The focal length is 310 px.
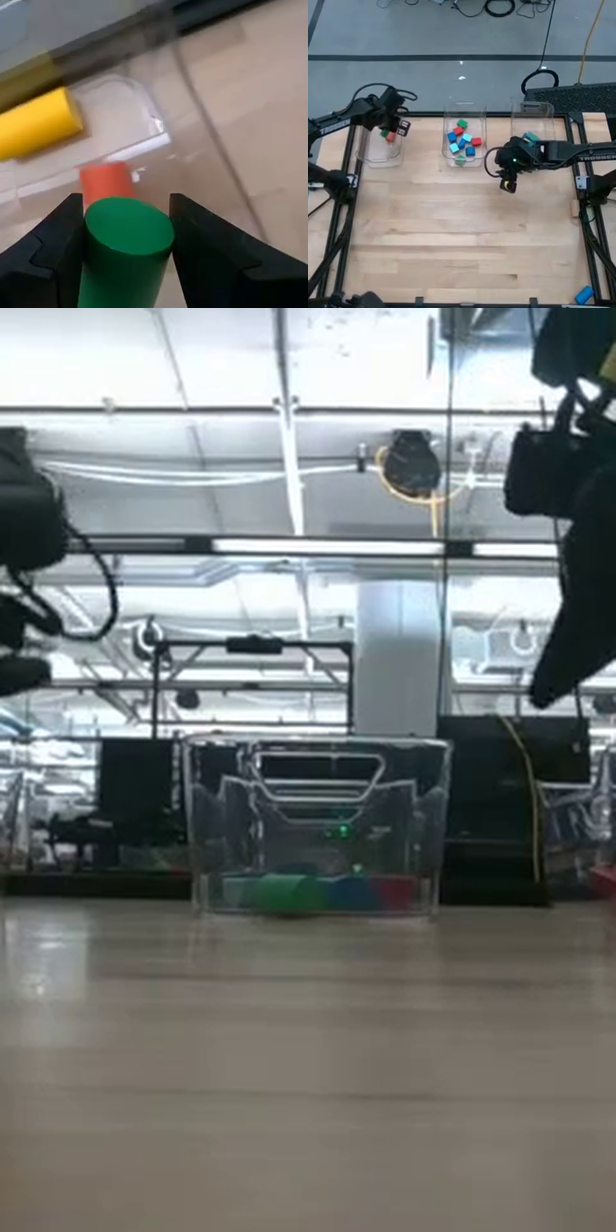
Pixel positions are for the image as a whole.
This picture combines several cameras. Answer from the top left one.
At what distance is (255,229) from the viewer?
0.20 meters

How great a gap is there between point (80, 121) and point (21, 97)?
0.137 ft

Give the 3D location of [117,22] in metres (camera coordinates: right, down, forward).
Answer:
(-0.023, -0.081, 0.190)

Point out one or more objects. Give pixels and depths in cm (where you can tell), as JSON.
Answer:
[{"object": "yellow cylinder", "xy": [31, 123], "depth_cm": 17.3}, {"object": "green cylinder", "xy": [117, 256], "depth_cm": 8.0}, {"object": "red block", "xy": [106, 183]}]

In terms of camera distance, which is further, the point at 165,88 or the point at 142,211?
the point at 165,88

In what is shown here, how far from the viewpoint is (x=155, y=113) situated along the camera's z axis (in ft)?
0.66

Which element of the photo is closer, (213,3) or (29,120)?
(29,120)

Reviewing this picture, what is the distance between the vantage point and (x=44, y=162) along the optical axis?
0.657ft

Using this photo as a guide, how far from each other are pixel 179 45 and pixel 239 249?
16.1 centimetres

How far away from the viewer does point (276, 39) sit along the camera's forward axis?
20.3 cm

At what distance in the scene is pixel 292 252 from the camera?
195 mm

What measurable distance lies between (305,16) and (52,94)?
0.16 m

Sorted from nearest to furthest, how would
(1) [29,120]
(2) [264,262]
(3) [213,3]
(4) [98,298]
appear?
(2) [264,262] < (4) [98,298] < (1) [29,120] < (3) [213,3]

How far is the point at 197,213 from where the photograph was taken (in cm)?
9.1

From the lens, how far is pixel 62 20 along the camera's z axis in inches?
7.73

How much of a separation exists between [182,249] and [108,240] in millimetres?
24

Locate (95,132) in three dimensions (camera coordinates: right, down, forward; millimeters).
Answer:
(-39, -14, 201)

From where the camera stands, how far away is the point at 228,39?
204 millimetres
